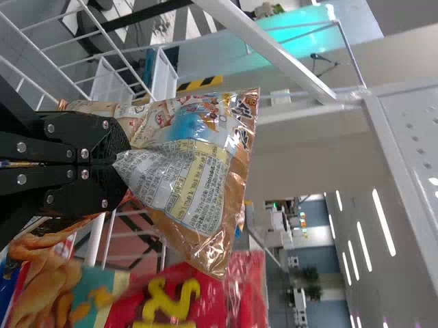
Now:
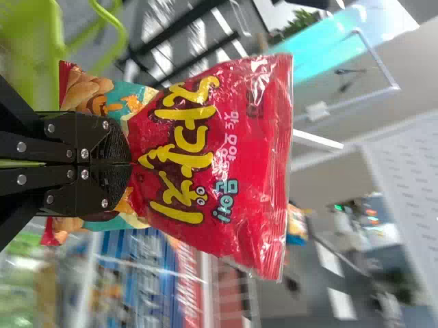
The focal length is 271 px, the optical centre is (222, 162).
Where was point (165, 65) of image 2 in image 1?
[125, 12]
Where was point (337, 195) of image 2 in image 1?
[282, 191]
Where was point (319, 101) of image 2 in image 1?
[286, 88]
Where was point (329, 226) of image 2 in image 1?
[264, 222]
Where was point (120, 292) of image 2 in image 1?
out of view
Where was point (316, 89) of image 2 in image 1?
[285, 75]
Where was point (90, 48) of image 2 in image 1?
out of view
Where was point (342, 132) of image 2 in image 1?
[303, 124]
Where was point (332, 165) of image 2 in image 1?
[285, 158]
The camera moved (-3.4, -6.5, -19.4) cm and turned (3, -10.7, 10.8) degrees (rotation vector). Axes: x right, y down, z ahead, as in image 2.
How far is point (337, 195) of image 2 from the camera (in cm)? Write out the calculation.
In image 1: (282, 191)
Lens distortion: small
Without the rotation = (282, 191) rotated by (-3, 10.7, -10.8) degrees = (345, 190)
Disparity in x = 345 - 337 = 8 px, too small to triangulate
Depth by eye ≈ 206.7 cm
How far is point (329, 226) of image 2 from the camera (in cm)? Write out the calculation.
In image 1: (264, 222)
Lens distortion: small
Without the rotation = (264, 222) rotated by (-3, 10.7, -10.8) degrees = (332, 226)
Disparity in x = 332 - 329 = 3 px, too small to triangulate
Depth by eye ≈ 582.9 cm
